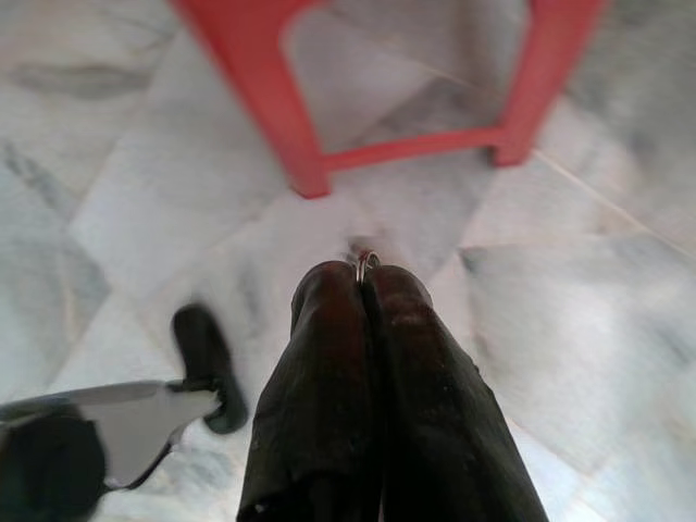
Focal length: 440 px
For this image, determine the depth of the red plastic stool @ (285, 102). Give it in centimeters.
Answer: 36.4
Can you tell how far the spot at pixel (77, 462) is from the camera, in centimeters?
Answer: 31.3
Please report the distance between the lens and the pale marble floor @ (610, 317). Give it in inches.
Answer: 23.3
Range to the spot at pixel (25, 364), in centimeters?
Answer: 70.3
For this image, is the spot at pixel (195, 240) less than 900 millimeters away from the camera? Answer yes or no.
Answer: yes
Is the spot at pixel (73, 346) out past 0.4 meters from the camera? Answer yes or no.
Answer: yes
